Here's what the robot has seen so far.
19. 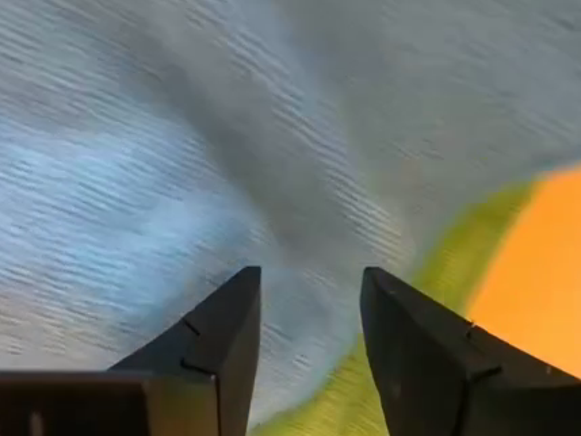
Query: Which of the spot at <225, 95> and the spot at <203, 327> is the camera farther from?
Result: the spot at <225, 95>
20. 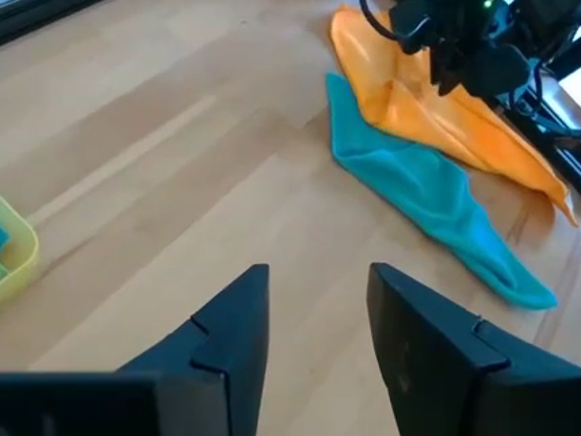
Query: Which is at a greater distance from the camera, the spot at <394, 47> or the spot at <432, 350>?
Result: the spot at <394, 47>
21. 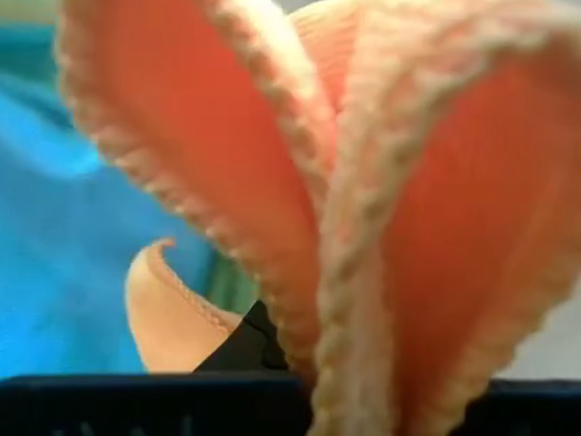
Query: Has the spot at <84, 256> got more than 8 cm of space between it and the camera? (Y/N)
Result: Y
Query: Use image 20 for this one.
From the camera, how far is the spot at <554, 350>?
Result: ~55.0 cm
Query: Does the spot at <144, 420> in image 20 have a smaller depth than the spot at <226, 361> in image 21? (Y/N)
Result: Y
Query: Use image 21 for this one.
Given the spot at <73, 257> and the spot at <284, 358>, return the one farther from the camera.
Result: the spot at <73, 257>
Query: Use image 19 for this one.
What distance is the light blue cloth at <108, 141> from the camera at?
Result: ~9.8 cm
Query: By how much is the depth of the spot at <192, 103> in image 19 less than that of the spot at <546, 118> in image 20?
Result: 59.0 cm
